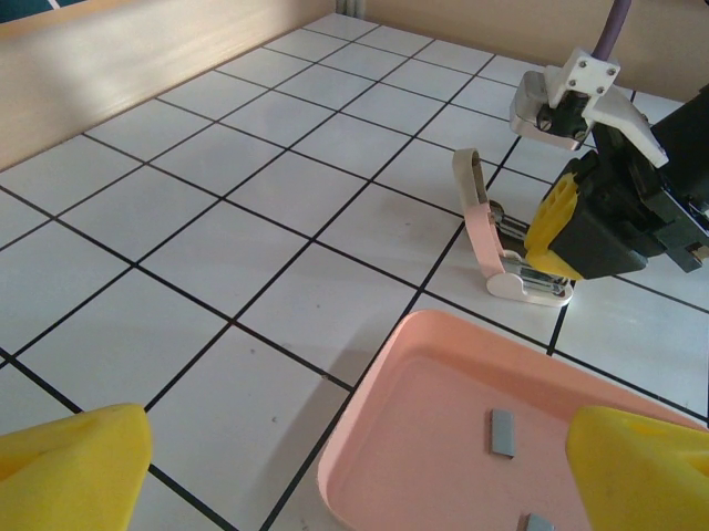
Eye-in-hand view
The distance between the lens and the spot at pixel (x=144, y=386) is twenty-seven centimetres.
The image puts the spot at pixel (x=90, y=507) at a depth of seven centimetres.
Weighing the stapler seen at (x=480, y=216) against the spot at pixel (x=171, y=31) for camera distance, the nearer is the stapler seen at (x=480, y=216).
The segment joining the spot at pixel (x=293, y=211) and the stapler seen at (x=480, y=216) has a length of seventeen centimetres.
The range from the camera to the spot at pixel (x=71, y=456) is seven centimetres.
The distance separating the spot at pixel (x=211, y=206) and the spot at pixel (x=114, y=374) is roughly seventeen centimetres.
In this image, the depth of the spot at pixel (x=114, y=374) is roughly twenty-eight centimetres.
